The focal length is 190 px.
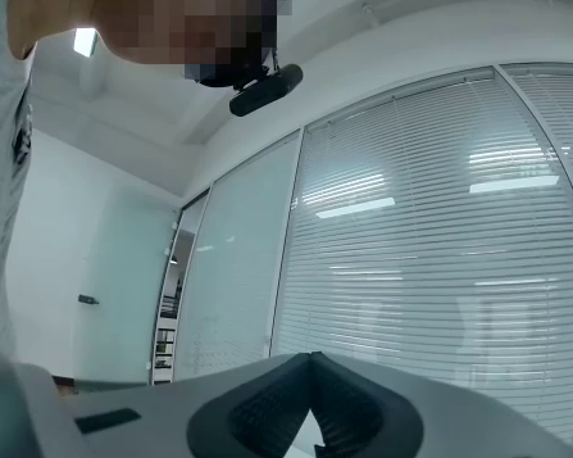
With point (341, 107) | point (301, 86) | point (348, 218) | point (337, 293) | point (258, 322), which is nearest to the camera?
point (337, 293)

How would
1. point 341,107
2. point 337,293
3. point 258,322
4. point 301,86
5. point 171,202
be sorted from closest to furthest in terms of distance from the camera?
point 337,293 → point 258,322 → point 341,107 → point 301,86 → point 171,202

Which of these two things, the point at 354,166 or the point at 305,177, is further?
the point at 305,177

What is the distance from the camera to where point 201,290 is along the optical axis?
1.245 m

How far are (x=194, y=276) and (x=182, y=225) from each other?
3.745 ft

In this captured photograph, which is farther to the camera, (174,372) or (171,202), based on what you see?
(171,202)

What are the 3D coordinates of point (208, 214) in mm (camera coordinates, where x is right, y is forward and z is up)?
(-657, 1605, 128)

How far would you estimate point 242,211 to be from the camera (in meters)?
1.244

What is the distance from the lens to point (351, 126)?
911 millimetres

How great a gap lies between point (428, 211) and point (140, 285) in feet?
8.394

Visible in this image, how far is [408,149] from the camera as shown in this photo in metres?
0.651

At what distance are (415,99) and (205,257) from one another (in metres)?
1.563

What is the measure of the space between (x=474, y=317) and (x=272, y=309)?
28.08 inches

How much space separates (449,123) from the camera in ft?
1.869

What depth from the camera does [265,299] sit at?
831 mm

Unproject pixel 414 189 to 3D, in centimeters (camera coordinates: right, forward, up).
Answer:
(42.7, 57.6, 14.7)

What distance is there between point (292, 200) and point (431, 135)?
0.663 metres

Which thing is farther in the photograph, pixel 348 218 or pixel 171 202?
pixel 171 202

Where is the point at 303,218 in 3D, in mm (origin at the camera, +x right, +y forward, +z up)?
(74, 869, 47)

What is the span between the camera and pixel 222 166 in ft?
5.988

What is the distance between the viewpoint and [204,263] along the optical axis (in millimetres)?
1344

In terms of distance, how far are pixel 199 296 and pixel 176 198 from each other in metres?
1.642

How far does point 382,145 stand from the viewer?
0.738 m
